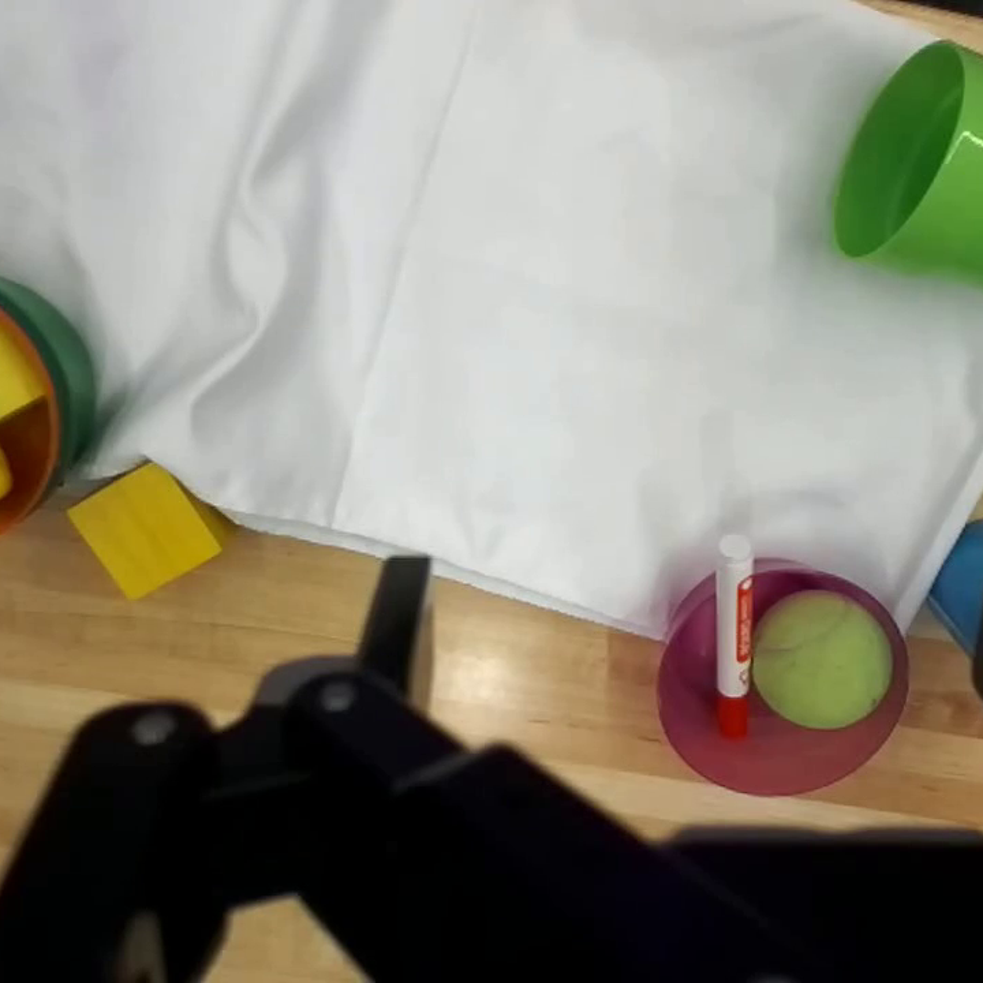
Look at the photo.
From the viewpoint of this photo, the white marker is 46.5 centimetres away.
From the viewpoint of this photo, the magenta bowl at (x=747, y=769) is 49.7 centimetres away.
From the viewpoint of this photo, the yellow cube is 45.4 centimetres away.
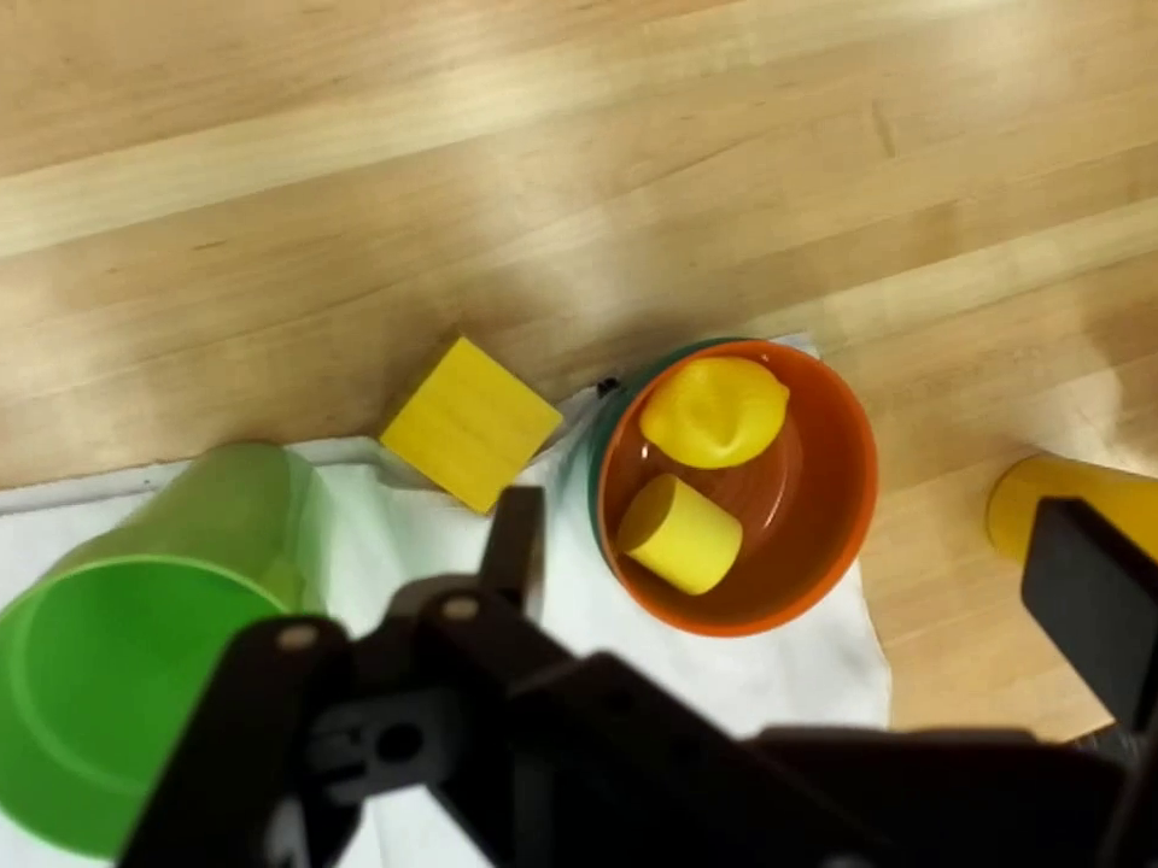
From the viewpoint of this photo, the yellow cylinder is 36.0 centimetres away.
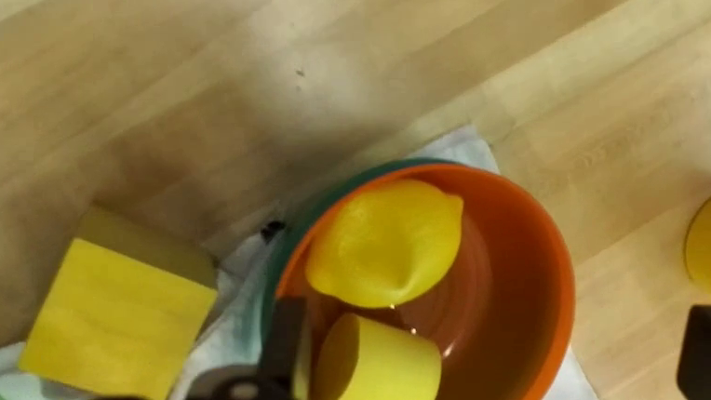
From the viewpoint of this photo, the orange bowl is 29.7 centimetres away.
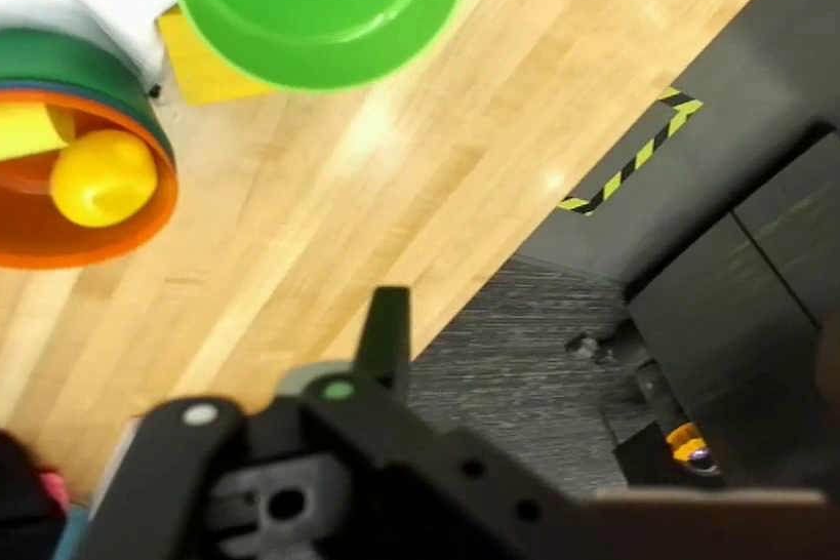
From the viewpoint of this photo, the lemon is 36.8 centimetres away.
